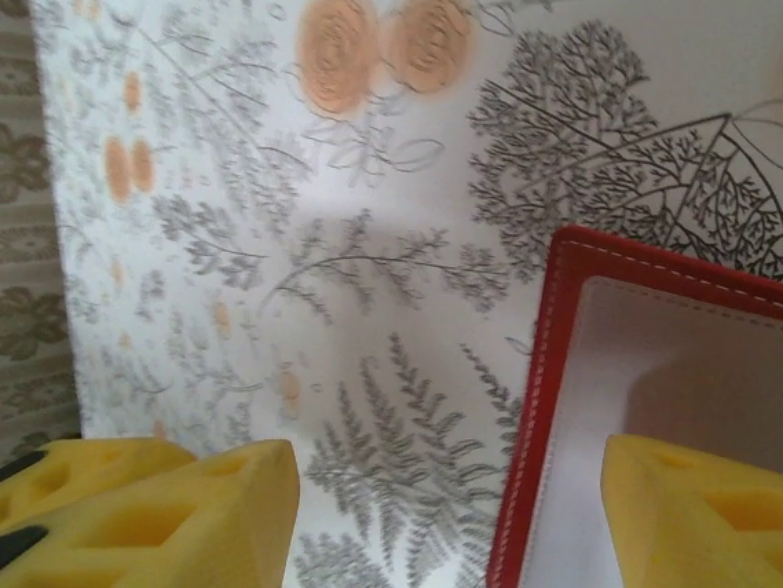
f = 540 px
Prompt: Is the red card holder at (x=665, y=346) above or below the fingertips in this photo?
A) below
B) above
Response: B

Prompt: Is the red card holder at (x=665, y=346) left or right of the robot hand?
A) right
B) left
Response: A

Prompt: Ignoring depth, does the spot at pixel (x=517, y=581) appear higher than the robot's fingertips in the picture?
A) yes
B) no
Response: B

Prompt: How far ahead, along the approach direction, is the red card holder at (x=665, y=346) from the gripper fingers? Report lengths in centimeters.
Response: 2.2 centimetres

